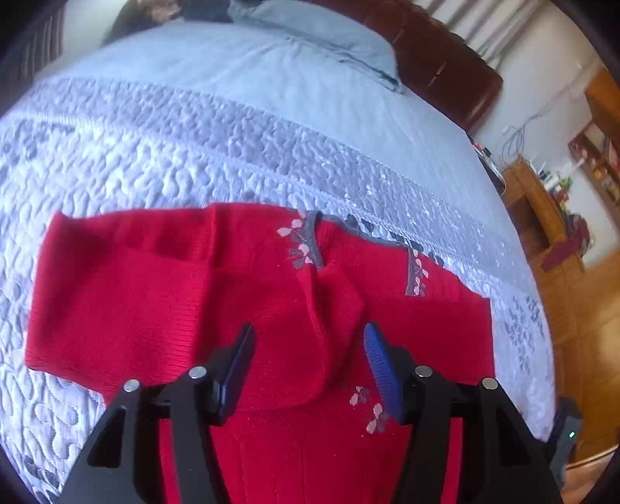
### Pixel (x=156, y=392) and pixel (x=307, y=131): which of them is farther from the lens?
pixel (x=307, y=131)

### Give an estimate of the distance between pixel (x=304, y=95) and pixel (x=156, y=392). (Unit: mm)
580

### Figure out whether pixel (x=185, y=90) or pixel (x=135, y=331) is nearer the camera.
pixel (x=135, y=331)

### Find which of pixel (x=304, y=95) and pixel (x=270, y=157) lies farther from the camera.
pixel (x=304, y=95)

